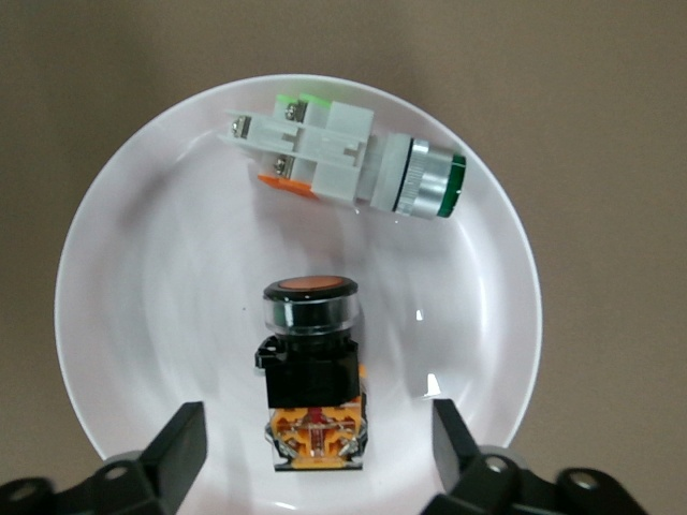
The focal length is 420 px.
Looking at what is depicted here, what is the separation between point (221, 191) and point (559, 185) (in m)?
0.14

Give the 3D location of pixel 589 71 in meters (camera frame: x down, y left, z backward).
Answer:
(-0.074, -0.096, -0.161)

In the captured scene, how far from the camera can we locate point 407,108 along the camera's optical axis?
0.14m

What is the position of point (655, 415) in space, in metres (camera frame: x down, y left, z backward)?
(0.063, -0.125, -0.167)

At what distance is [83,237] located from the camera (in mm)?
162

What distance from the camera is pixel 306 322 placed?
0.14 m

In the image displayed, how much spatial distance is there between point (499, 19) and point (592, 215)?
3.36 inches

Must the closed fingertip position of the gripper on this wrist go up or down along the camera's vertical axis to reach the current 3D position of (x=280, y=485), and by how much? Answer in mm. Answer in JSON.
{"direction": "down", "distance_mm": 34}

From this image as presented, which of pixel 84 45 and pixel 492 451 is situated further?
pixel 84 45

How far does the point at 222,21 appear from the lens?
16.8 cm

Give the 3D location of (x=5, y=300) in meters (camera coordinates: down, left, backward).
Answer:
(0.018, 0.148, -0.180)

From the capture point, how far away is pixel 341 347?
0.483 feet

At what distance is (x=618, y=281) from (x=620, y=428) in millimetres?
60

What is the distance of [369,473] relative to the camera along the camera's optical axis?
0.17m

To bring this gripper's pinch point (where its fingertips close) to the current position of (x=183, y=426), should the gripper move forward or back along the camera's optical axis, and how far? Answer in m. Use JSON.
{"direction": "back", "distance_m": 0.032}

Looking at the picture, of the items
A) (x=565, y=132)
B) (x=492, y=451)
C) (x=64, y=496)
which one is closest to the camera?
(x=64, y=496)

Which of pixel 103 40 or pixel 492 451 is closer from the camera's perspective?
pixel 492 451

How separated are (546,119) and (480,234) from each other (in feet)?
0.18

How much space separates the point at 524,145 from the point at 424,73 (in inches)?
1.93

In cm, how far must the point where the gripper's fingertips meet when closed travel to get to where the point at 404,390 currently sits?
3.5

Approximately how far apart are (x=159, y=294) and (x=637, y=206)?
19.6 centimetres

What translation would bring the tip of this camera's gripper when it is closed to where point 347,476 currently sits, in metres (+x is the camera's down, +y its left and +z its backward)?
(0.030, -0.011, -0.006)

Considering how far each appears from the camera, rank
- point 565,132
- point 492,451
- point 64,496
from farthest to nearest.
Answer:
point 565,132 → point 492,451 → point 64,496

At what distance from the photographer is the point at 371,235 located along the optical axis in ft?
0.55

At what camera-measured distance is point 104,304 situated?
0.17 metres

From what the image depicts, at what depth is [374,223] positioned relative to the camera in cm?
16.6

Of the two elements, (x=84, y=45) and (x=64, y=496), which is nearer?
(x=64, y=496)
